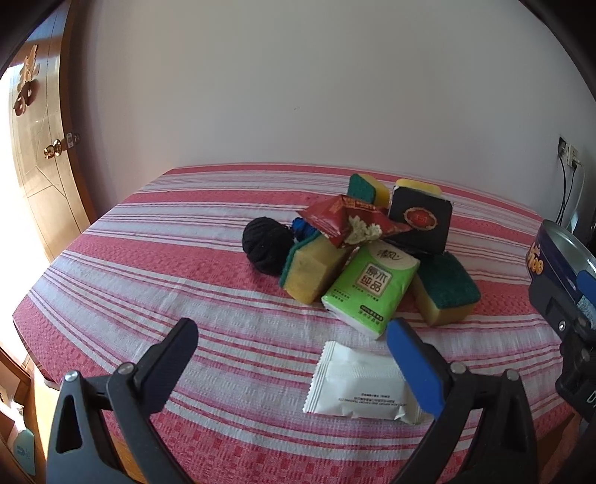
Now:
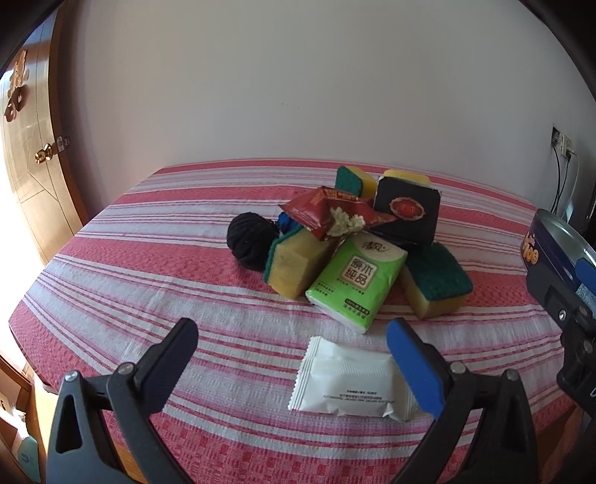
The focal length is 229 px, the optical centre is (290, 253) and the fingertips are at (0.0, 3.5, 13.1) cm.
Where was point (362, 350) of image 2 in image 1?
[375, 355]
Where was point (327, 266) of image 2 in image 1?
[343, 272]
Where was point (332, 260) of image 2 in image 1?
[348, 267]
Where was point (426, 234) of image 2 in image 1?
[438, 244]
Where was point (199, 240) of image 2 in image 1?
[212, 243]
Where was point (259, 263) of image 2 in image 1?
[276, 267]
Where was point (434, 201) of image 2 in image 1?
[446, 212]
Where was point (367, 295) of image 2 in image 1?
[381, 302]
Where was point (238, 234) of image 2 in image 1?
[255, 238]
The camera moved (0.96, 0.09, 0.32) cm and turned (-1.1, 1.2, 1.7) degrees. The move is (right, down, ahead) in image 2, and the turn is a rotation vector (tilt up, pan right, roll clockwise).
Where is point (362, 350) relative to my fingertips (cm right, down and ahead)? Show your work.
Match in image 1: (375, 355)
Lens distortion: too large to triangulate
Depth by eye ~ 12.8 cm
Right of the camera ~ 4.4 cm
Down from the camera ~ 6.0 cm
Offset = (right, down, depth) - fingertips = (4.4, 6.0, 12.8) - (0.0, 3.5, 13.1) = (4.4, 2.5, -0.3) cm
Between the fingers? no
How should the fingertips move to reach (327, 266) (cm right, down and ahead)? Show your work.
Match in image 1: (343, 272)
Lens distortion: too large to triangulate
Depth by eye ~ 16.8 cm
Right of the camera = (x - centre x) * depth / focal length = (327 - 290) * 16.8 / 229 = 2.7 cm
Down from the camera = (y - centre y) * depth / focal length = (266 - 253) * 16.8 / 229 = 1.0 cm
Offset = (right, down, depth) - fingertips = (2.7, 1.0, 16.8) - (0.0, 3.5, 13.1) = (2.7, -2.5, 3.7) cm
Between the fingers? no
